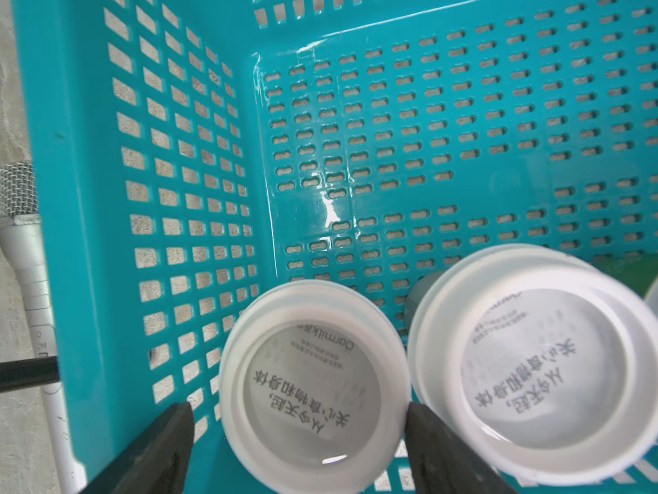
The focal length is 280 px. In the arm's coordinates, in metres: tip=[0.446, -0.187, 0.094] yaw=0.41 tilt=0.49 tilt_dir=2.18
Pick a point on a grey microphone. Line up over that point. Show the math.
Grey microphone: pixel (21, 232)
Spot straight below the gripper: (314, 339)
Offset right in the picture: about -0.151 m
Offset up in the picture: about 0.060 m
Picture right, in the arm's axes = (cos(yaw), sin(yaw)) = (cos(0.41), sin(0.41)) = (0.917, 0.399)
Picture up, in the arm's axes = (-sin(yaw), cos(yaw)) = (-0.399, 0.917)
Move = offset right * picture right + offset up * picture up = -0.151 * (0.917, 0.399) + 0.060 * (-0.399, 0.917) = (-0.162, -0.005) m
Target = tip + move = (0.446, -0.187) + (-0.162, -0.005) = (0.284, -0.192) m
Distance to move = sqrt((-0.162)^2 + (-0.005)^2) = 0.162 m
Lined up to begin with (within 0.02 m)? 0.162 >= 0.02, so no
